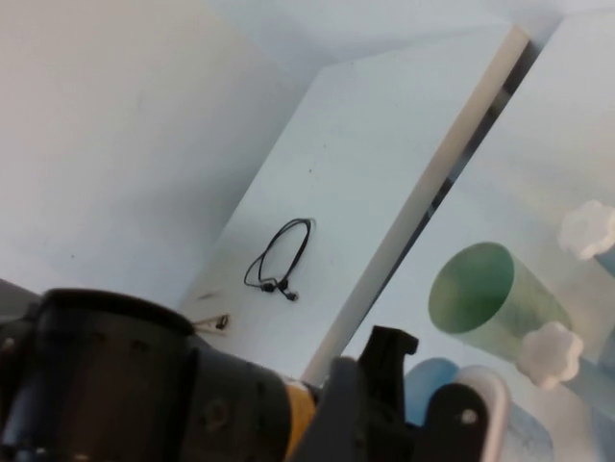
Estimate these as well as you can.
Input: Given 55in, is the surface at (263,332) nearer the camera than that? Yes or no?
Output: Yes.
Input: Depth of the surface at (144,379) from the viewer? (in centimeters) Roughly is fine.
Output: 21cm.
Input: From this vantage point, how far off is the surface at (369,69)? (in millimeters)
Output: 1029mm.
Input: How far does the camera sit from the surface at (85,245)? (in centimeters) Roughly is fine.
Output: 145cm.
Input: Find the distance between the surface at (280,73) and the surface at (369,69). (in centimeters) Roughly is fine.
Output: 44cm.
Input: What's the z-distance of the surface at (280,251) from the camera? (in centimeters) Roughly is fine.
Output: 97cm.
